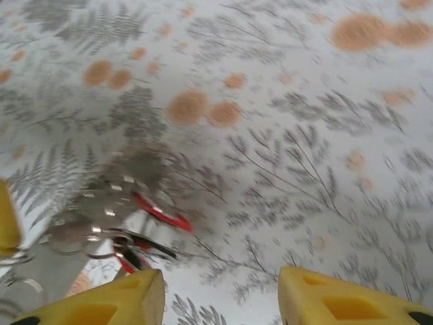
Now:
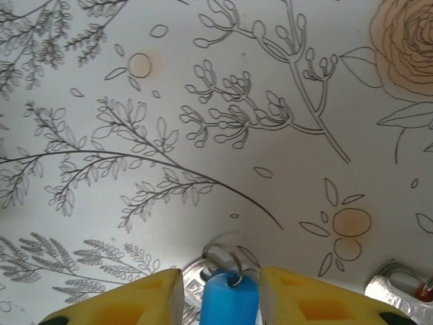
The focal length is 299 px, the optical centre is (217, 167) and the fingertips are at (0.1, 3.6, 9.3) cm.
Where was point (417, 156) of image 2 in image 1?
out of view
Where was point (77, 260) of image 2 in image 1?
out of view
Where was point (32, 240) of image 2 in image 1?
[208, 310]
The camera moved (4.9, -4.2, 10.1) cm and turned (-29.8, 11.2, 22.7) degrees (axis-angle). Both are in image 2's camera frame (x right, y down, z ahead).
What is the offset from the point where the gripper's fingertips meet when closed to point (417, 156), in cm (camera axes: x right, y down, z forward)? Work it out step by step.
Same point in image 1: out of view, so can't triangulate
Depth by eye ≈ 9.7 cm
Right of the camera = (x - centre x) * depth / focal length = (417 - 217) * 9.7 / 299 = 6.5 cm
Down from the camera = (y - centre y) * depth / focal length = (156 - 167) * 9.7 / 299 = -0.4 cm
Offset = (right, down, depth) - fingertips = (6.5, -0.4, 9.7) - (0.1, 3.6, 9.3) = (6.4, -4.0, 0.4) cm
Would the fingertips close on that exact spot? no
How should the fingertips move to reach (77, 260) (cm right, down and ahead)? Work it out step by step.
Same point in image 1: out of view, so can't triangulate
Depth by eye ≈ 12.8 cm
Right of the camera = (x - centre x) * depth / focal length = (77 - 217) * 12.8 / 299 = -6.0 cm
Down from the camera = (y - centre y) * depth / focal length = (260 - 167) * 12.8 / 299 = 4.0 cm
Offset = (right, down, depth) - fingertips = (-6.0, 4.0, 12.8) - (0.1, 3.6, 9.3) = (-6.1, 0.4, 3.5) cm
Would the fingertips close on that exact spot? no
